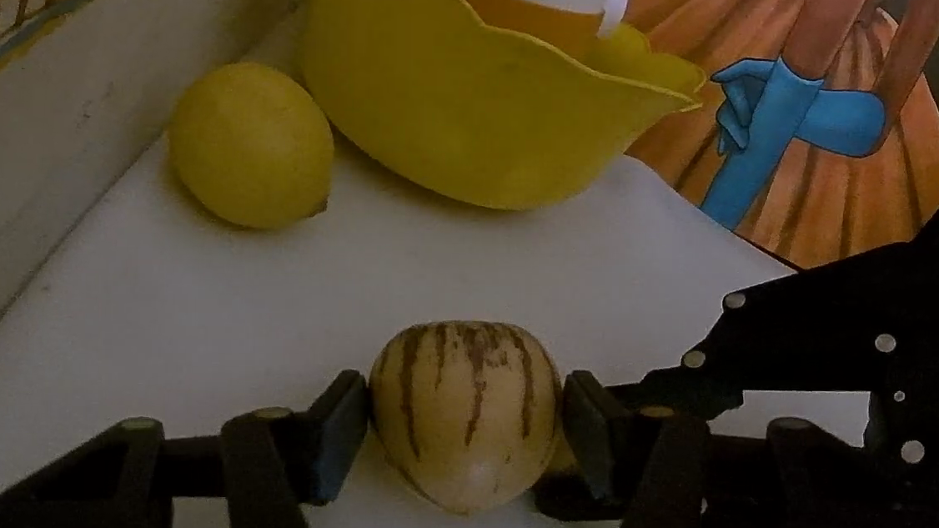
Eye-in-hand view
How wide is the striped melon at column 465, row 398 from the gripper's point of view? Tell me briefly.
4.6 cm
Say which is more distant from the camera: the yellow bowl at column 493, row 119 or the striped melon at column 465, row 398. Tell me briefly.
It would be the yellow bowl.
